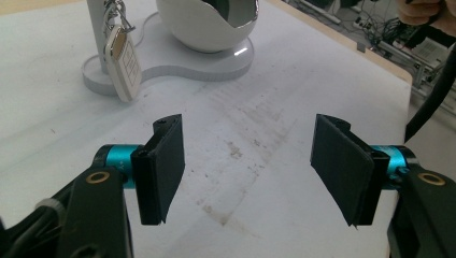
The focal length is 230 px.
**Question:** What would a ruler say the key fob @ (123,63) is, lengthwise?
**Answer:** About 7.0 cm

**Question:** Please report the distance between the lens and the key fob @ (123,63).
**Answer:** About 22.0 cm

